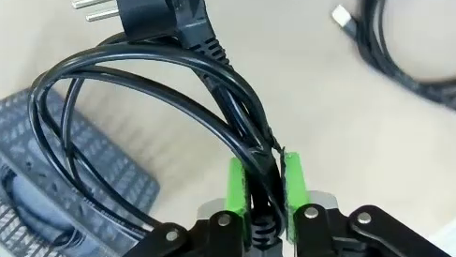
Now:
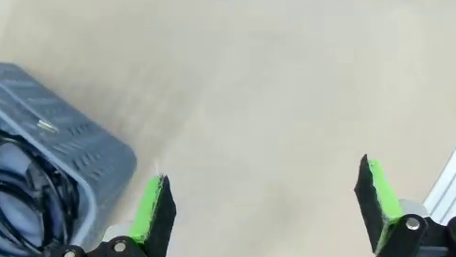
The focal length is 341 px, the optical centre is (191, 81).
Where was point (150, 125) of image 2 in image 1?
[174, 167]
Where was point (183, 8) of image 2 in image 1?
hidden
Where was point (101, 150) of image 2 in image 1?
[130, 199]
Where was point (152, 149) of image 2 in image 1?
[173, 184]
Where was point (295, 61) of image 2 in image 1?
[314, 152]
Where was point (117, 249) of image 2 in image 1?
on the gripper
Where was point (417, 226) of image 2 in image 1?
on the gripper
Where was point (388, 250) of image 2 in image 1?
on the gripper
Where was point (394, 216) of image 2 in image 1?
on the gripper
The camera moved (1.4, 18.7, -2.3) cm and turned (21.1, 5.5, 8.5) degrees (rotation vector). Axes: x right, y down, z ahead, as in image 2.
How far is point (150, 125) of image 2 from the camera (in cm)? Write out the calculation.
In image 1: (174, 167)
Lens distortion: small
With the camera's turn undone = (174, 167) rotated by (-21.1, -5.5, -8.5) degrees = (160, 328)
Shift in y = 328 − 125 = 203 px
Pixels from centre = 328 − 81 = 247 px
Depth = (focal length × move down − pixels from centre × move ahead) ÷ shift = (341 × 18.7 − 247 × (-2.3)) ÷ 203 = (6376.7 − (-568.1)) ÷ 203 = 6944.8 ÷ 203 = 34.2 cm
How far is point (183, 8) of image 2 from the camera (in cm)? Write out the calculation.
In image 1: hidden, so can't triangulate
Depth ≈ 33.0 cm
